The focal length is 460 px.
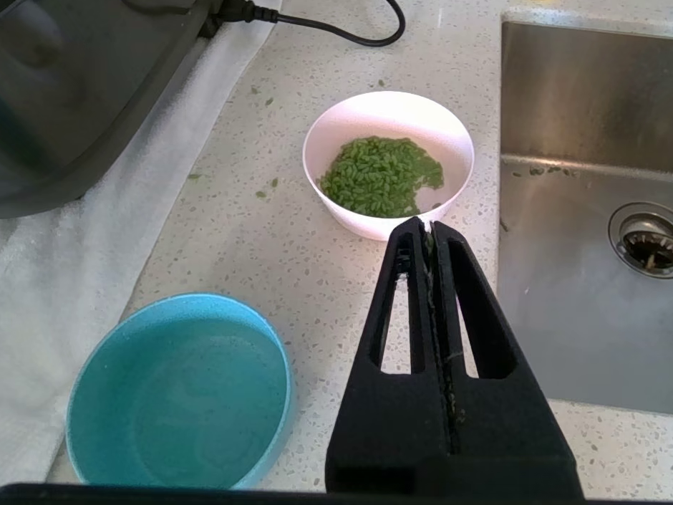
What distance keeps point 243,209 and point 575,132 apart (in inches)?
14.41

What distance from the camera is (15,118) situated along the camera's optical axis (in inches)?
9.15

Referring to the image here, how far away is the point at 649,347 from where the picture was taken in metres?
0.397

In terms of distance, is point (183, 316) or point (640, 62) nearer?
point (183, 316)

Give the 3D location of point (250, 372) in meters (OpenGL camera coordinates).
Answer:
(-0.050, -0.071, -0.280)

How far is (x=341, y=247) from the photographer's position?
0.322m

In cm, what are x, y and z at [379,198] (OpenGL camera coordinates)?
(3.1, 3.8, -32.7)

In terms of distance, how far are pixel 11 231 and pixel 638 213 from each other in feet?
1.853

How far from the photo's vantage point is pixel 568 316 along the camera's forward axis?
42.2 centimetres

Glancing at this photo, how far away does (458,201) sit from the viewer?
0.324 meters

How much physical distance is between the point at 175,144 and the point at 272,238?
11.6 centimetres

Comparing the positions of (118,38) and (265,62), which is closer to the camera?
(118,38)

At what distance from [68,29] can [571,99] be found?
42.8 cm

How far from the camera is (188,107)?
1.276ft

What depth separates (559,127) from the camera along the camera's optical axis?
1.567 ft

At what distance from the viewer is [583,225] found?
18.53 inches

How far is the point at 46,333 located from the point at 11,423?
5.4cm

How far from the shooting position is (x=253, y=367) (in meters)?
0.281

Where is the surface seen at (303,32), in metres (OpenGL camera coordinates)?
(-0.030, 0.203, -0.432)

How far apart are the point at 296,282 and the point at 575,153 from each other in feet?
1.211
